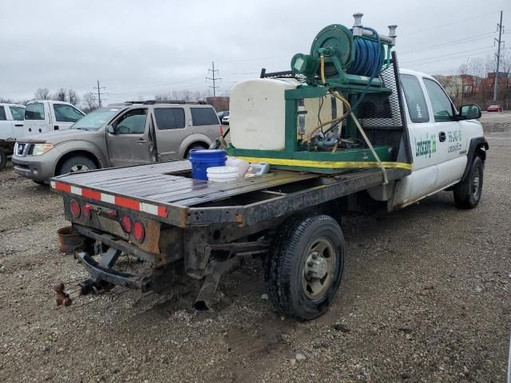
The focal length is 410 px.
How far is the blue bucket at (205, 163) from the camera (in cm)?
363.7
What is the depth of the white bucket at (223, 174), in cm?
343.9
